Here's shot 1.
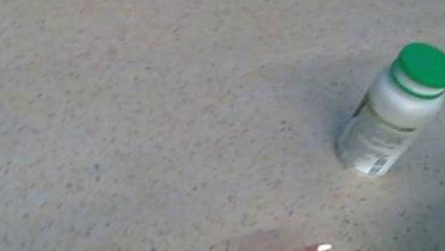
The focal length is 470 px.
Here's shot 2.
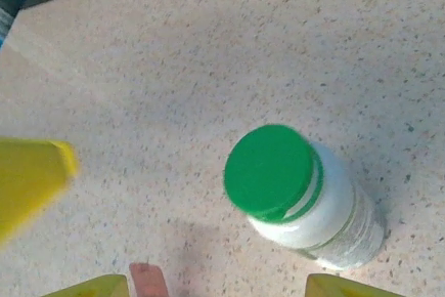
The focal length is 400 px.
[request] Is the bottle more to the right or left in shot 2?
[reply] right
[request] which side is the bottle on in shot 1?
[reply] right
